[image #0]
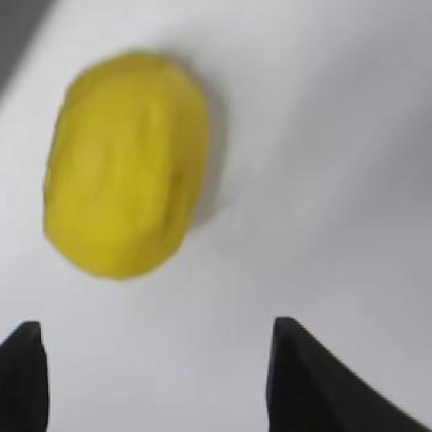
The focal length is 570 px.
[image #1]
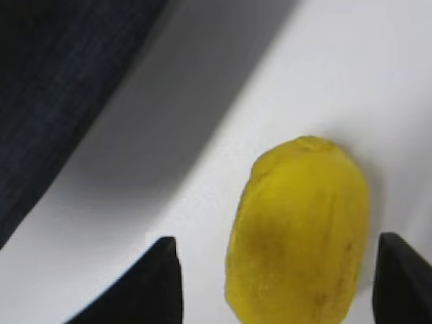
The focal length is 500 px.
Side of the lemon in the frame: right.
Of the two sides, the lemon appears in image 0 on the left.
